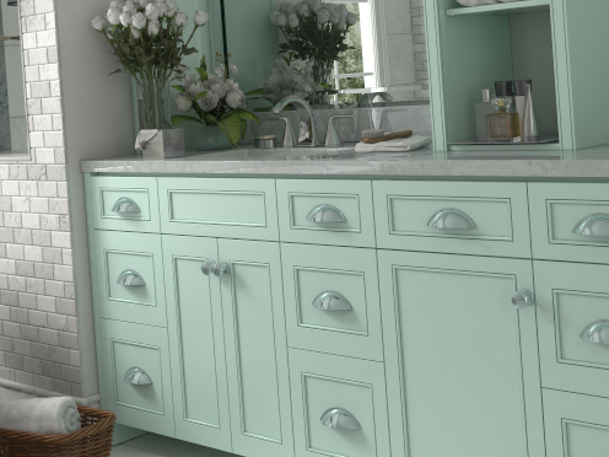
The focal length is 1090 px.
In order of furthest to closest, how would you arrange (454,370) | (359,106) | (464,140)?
(359,106) → (464,140) → (454,370)

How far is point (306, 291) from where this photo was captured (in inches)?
142

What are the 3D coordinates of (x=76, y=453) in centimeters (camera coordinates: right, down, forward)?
(-78, 77, 383)

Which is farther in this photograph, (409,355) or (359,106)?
(359,106)

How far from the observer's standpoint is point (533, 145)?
3.30 meters

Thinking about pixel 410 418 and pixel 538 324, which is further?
pixel 410 418

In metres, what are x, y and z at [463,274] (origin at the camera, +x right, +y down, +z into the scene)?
(0.46, 0.13, 3.20)

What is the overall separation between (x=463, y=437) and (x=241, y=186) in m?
1.10

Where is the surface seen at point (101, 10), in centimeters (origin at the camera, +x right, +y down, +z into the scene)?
(-83, -89, 435)

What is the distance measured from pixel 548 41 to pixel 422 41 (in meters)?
0.51

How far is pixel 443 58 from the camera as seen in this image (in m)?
3.47

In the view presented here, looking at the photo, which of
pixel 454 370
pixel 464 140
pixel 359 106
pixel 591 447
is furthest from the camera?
pixel 359 106

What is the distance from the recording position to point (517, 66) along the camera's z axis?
378 cm

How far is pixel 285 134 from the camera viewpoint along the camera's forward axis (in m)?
4.26

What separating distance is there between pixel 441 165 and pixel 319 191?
0.48 m

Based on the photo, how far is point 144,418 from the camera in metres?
4.26

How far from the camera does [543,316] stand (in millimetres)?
3040

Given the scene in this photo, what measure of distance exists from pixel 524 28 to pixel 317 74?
958 millimetres

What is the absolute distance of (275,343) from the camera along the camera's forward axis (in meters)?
3.74

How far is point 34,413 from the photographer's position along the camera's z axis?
12.7 feet

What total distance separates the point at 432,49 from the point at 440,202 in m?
0.56

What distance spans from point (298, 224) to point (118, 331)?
3.54 ft

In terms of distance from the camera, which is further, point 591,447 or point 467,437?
point 467,437
